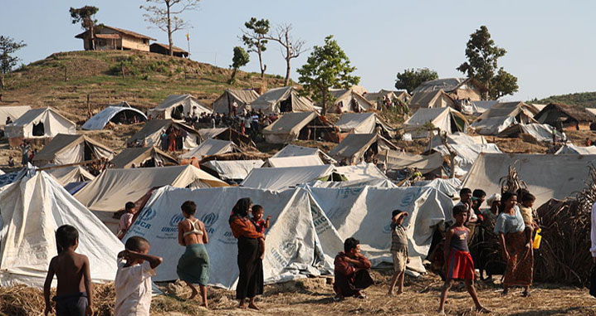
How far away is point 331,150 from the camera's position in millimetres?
29750

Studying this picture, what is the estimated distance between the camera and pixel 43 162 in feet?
94.5

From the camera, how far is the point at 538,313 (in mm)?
6753

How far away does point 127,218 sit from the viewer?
1007 cm

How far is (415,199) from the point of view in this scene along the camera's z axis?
1073cm

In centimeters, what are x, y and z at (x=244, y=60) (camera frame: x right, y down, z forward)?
(-488, -892, 6129)

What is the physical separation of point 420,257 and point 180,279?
370 cm

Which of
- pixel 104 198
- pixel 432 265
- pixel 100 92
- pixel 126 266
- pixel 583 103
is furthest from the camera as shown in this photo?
pixel 583 103

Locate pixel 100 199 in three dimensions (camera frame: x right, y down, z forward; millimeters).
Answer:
(-4193, 883, 14304)

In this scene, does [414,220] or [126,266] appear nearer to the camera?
[126,266]

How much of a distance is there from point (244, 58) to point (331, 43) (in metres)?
20.8

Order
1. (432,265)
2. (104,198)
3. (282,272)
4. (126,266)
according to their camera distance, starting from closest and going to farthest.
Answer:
(126,266), (432,265), (282,272), (104,198)

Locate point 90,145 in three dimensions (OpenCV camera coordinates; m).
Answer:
(-8.94, -0.54, 29.03)

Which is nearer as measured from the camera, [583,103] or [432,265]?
[432,265]

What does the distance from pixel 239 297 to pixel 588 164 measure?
7.35m

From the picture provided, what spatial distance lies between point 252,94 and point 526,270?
3664 cm

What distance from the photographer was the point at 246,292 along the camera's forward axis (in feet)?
24.8

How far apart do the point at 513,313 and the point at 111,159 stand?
72.4 feet

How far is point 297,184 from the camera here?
52.9ft

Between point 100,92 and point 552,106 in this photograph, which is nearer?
point 552,106

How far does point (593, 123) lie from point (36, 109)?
3301 cm

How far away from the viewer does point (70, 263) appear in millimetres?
4976

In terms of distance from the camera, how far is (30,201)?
8039 mm
